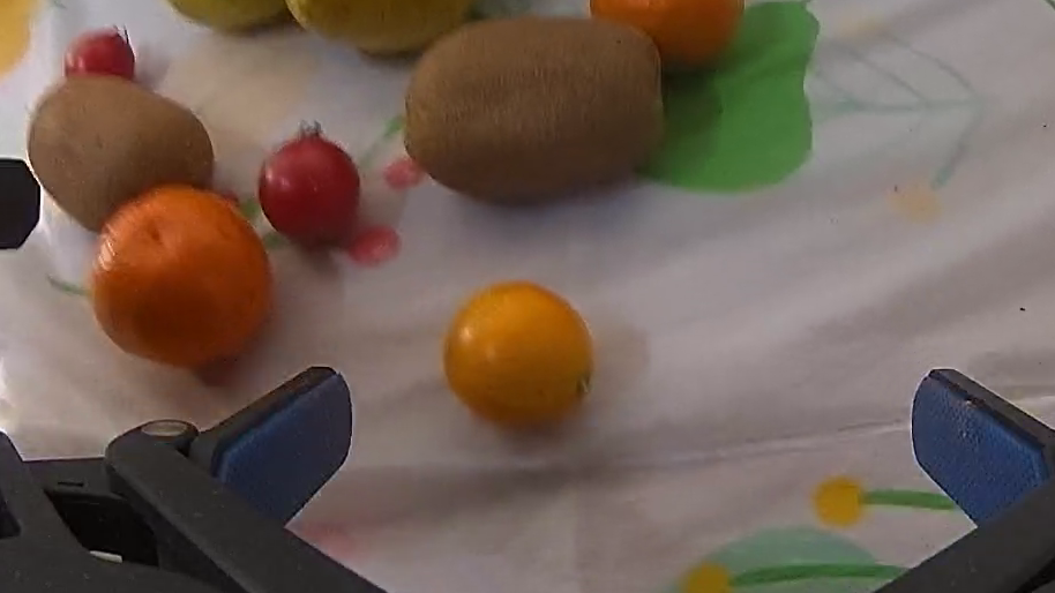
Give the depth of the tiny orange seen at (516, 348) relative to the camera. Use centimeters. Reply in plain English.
From the lens, the tiny orange seen at (516, 348) is about 17.4cm away.
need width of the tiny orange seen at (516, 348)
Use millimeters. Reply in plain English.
A gripper closing on the tiny orange seen at (516, 348) needs an opening of about 32mm.
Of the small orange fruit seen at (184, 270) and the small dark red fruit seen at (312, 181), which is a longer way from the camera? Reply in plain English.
Ranking the small orange fruit seen at (184, 270) and the small dark red fruit seen at (312, 181) by depth, the farther comes out as the small dark red fruit.
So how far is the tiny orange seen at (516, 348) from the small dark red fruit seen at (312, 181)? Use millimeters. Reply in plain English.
The tiny orange seen at (516, 348) and the small dark red fruit seen at (312, 181) are 78mm apart.
